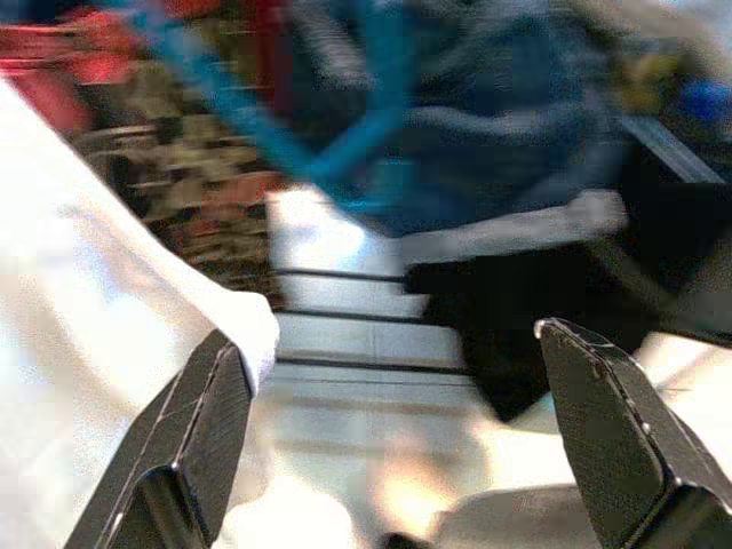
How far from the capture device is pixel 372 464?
853mm

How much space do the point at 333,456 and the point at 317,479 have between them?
48mm

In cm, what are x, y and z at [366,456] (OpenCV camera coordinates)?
(-0.5, 34.1, 85.9)

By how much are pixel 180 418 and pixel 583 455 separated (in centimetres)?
7.3

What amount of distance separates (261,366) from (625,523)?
7.1 cm

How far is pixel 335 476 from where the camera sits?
83.4cm

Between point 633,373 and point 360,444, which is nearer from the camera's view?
point 633,373

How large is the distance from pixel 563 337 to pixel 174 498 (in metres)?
0.079

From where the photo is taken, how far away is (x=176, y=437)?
0.230ft

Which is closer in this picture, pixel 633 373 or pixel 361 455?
pixel 633 373

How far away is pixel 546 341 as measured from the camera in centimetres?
10.9

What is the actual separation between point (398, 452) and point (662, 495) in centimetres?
86.0

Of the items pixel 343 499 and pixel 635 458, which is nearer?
pixel 635 458

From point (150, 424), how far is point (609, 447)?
7.6cm

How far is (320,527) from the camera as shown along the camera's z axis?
78.9 centimetres

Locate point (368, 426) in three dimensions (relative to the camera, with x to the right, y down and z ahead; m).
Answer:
(-0.001, 0.294, 0.890)

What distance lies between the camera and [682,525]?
0.067 meters

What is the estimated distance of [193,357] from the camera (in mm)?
86

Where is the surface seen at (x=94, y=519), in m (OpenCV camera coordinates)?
(-0.037, 0.033, 0.062)

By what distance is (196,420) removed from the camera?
0.242 feet

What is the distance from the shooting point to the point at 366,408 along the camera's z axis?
35.80 inches
